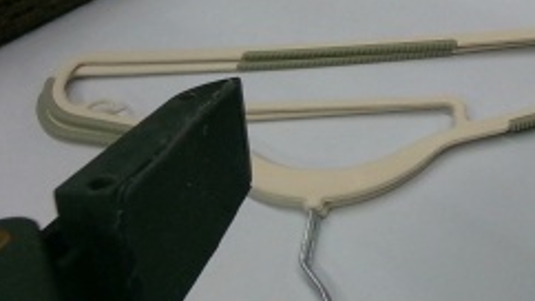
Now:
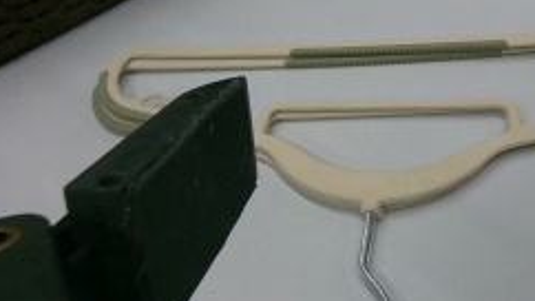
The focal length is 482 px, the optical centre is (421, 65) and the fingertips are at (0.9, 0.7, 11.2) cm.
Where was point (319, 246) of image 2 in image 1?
[261, 245]
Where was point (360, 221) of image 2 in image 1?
[303, 219]
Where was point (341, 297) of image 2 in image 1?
[280, 295]
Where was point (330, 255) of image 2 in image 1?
[271, 253]
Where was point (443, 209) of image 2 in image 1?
[388, 204]
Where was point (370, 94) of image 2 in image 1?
[320, 94]
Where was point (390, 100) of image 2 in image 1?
[339, 100]
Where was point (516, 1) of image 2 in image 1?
[469, 2]
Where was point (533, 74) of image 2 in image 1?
[481, 71]
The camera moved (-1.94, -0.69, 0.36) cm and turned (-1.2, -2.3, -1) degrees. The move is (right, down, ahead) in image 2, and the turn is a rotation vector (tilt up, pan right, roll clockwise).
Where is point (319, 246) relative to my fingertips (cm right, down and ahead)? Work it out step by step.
Match in image 1: (261, 245)
Lens distortion: small
Corrected for the turn = (261, 245) rotated by (1.2, 2.3, 1) degrees = (280, 229)
Shift in x = 280 - 319 = -39 px
Pixels from centre = 280 - 421 = -141 px
Depth = (focal length × move right - pixels from centre × move ahead) / shift = (482 × (-1.94) - (-141) × 0.36) / (-39) = (-935.08 - (-50.76)) / (-39) = -884.32 / (-39) = 22.7 cm
Right of the camera = (x - centre x) × depth / focal length = (319 - 421) × 22.7 / 482 = -4.8 cm
Down from the camera = (y - centre y) × depth / focal length = (246 - 65) × 22.7 / 482 = 8.5 cm
From the fingertips = (right, down, depth) - fingertips = (-4.8, 8.5, 22.7) - (0.9, 0.7, 11.2) = (-5.7, 7.8, 11.5) cm
Between the fingers? no
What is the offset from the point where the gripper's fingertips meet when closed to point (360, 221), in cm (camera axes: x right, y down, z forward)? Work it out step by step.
Match in image 1: (303, 219)
Lens distortion: small
Corrected for the turn = (303, 219) rotated by (1.2, 2.3, 1) degrees = (321, 205)
Shift in x = 321 - 360 = -39 px
Pixels from centre = 321 - 421 = -100 px
Depth = (focal length × move right - pixels from centre × move ahead) / shift = (482 × (-1.94) - (-100) × 0.36) / (-39) = (-935.08 - (-36)) / (-39) = -899.08 / (-39) = 23.1 cm
Right of the camera = (x - centre x) × depth / focal length = (360 - 421) × 23.1 / 482 = -2.9 cm
Down from the camera = (y - centre y) × depth / focal length = (221 - 65) × 23.1 / 482 = 7.5 cm
From the fingertips = (right, down, depth) - fingertips = (-2.9, 7.5, 23.1) - (0.9, 0.7, 11.2) = (-3.8, 6.8, 11.9) cm
Between the fingers? no
